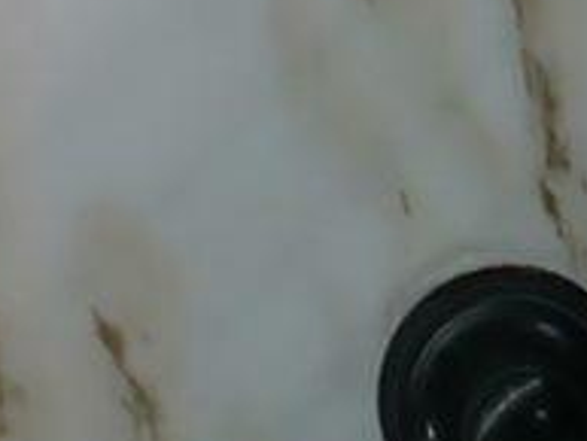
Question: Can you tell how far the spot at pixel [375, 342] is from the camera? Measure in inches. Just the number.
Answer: 17.3

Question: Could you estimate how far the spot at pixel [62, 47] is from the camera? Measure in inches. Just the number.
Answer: 17.4

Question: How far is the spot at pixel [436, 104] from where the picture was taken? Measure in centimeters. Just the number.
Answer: 43.6

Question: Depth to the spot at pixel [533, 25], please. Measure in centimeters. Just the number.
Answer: 43.3

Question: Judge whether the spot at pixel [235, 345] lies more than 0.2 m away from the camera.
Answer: yes

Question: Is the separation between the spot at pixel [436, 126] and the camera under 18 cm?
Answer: no

